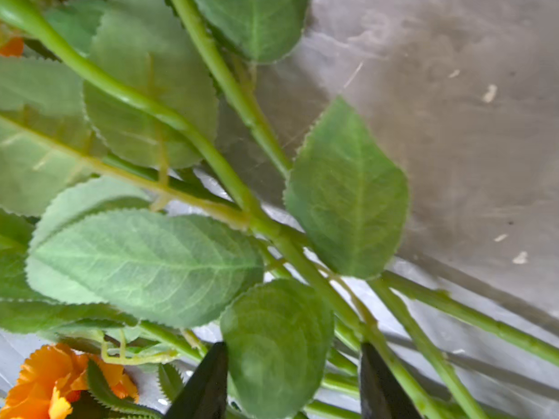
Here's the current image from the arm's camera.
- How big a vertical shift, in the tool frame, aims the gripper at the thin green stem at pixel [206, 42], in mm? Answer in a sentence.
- The up/down offset of the thin green stem at pixel [206, 42] from the tool axis, in the end effector's frame, is 83 mm up.
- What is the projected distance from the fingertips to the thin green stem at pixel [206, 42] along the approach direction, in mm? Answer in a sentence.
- The thin green stem at pixel [206, 42] lies ahead of the gripper tips, along the gripper axis, by 28 mm.
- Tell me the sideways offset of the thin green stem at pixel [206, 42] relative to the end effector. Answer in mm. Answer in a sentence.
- To line the gripper up with the thin green stem at pixel [206, 42], it needs to move 23 mm left.
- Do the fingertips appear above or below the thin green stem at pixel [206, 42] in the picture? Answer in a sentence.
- The fingertips appear below the thin green stem at pixel [206, 42] in the picture.
